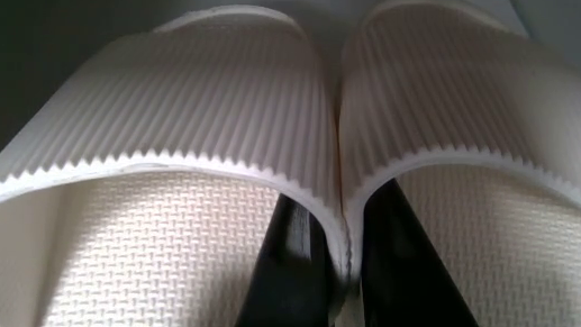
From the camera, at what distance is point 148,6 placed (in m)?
0.25

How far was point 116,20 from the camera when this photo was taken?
9.62 inches

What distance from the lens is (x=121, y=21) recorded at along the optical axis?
0.800ft

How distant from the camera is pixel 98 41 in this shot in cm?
23.5

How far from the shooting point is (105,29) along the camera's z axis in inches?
9.47

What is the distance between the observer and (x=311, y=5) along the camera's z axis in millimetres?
259
